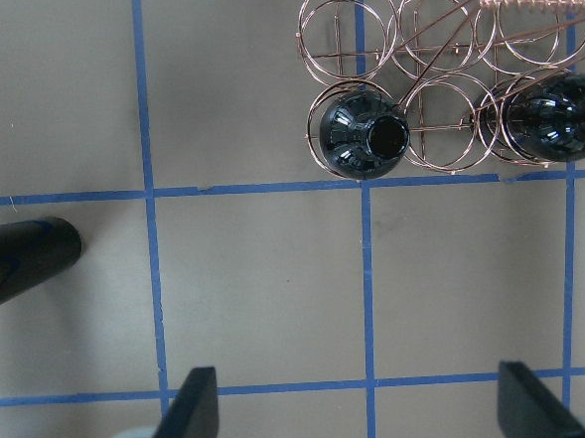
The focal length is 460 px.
1. hand lined up w/ the bottle at <365, 134> to within 4.6 centimeters? Yes or no?
No.
2. Along the tool's pointing axis, how far past the tip is the bottle at <365, 134>, in cm?
12.0 centimeters.
